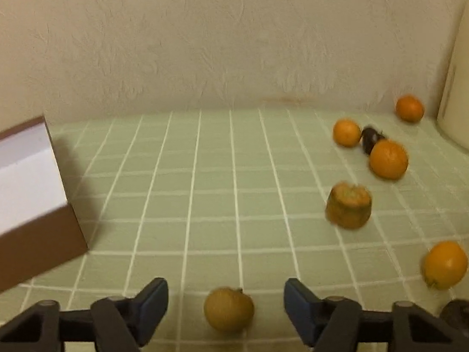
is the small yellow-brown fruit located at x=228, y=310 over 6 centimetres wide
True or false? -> False
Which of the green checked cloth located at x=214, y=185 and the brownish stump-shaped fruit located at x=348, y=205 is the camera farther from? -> green checked cloth
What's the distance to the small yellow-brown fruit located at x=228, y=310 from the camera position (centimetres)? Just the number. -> 15.9
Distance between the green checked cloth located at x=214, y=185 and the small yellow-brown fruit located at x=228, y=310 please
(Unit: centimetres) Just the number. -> 14.0
